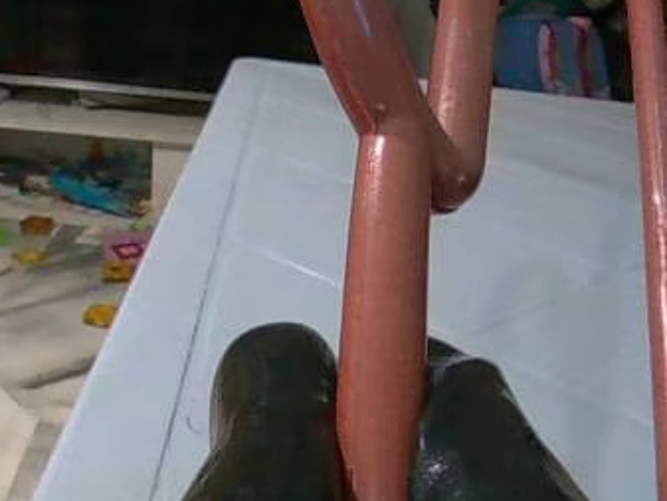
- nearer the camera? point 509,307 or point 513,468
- Point 513,468
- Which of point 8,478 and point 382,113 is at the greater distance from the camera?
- Point 8,478
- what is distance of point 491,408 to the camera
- Around 72mm
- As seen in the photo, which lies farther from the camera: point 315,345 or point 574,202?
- Point 574,202
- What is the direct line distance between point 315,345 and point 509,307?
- Around 276mm
